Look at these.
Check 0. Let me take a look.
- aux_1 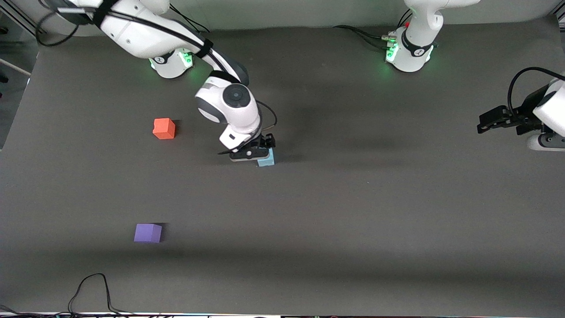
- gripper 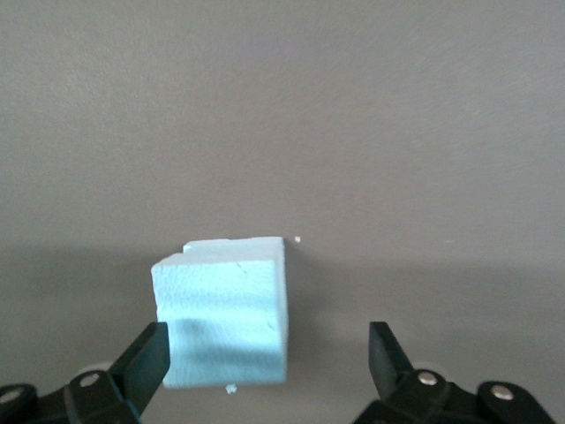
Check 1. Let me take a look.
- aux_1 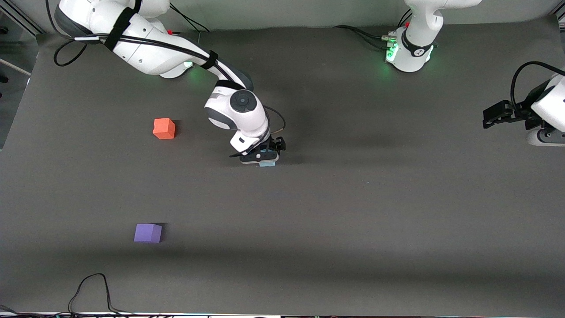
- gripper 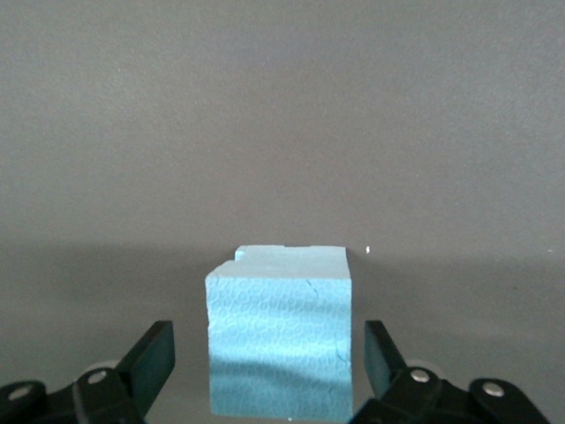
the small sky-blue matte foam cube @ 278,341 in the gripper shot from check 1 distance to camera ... 13 cm
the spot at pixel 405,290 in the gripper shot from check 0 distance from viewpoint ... 23 cm
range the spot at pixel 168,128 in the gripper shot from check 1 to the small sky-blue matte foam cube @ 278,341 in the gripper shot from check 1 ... 13 cm
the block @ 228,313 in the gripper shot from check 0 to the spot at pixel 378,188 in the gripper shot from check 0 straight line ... 12 cm
